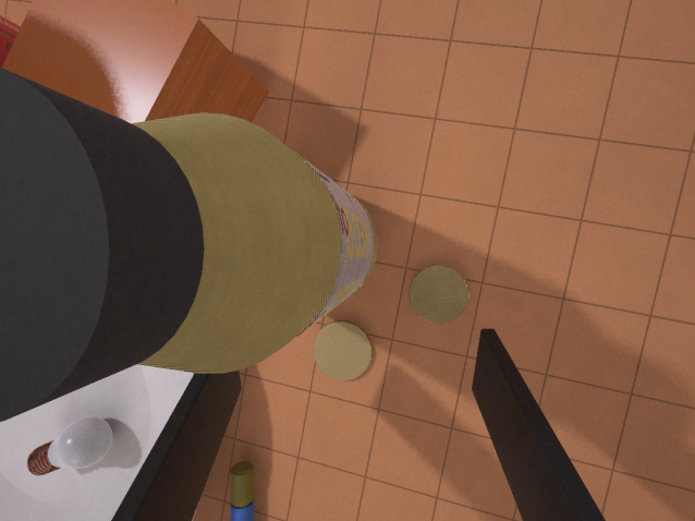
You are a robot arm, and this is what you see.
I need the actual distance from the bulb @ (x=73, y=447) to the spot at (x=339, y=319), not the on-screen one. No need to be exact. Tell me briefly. Estimated: 0.11 meters.
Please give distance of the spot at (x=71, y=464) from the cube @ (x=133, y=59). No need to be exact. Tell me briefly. The distance is about 0.15 meters.
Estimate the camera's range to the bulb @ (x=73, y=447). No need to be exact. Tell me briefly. Around 0.15 meters.
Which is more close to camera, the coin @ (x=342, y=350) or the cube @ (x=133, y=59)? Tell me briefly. It looks like the cube is nearer.
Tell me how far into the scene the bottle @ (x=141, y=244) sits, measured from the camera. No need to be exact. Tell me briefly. It's 0.03 meters away.
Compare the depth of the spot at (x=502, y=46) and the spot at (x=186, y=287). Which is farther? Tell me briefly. Farther: the spot at (x=502, y=46)
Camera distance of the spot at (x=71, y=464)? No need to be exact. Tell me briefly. Roughly 0.15 meters from the viewpoint.
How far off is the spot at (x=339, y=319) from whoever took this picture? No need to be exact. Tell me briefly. 0.15 meters.
